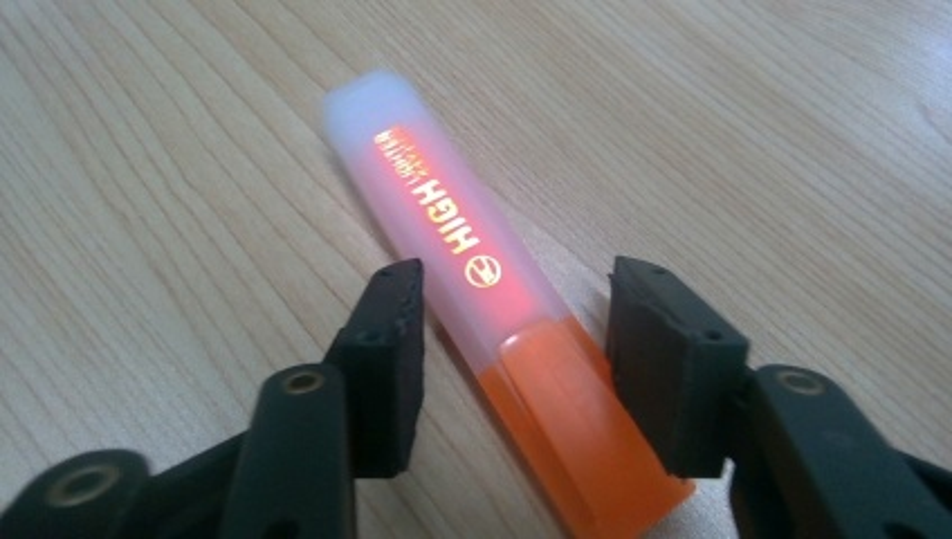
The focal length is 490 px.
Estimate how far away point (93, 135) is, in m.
0.140
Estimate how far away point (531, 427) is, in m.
0.088
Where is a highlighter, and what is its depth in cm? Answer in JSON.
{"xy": [537, 362], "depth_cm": 9.1}
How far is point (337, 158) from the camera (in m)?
0.133
